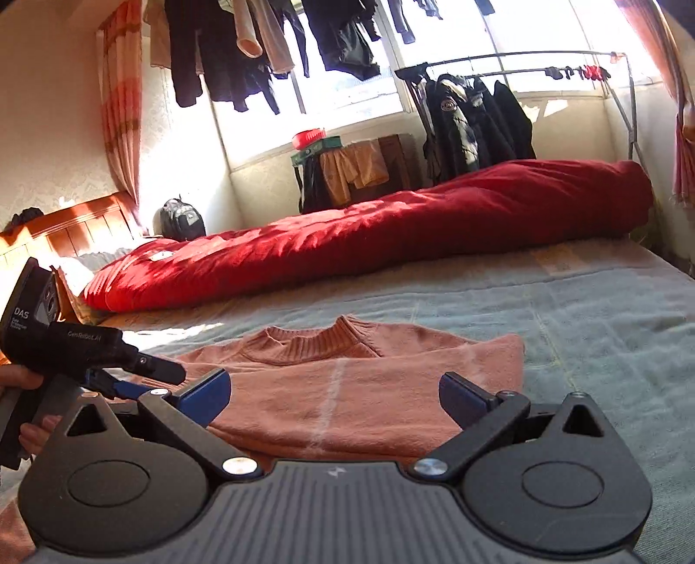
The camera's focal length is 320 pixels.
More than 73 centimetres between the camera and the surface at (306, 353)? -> no
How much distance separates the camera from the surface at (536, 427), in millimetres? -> 78
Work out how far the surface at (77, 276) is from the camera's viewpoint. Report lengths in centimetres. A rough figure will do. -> 107
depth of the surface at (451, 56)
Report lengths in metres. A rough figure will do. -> 1.66
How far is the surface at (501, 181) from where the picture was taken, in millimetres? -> 568
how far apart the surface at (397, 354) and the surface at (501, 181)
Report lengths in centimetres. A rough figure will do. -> 47
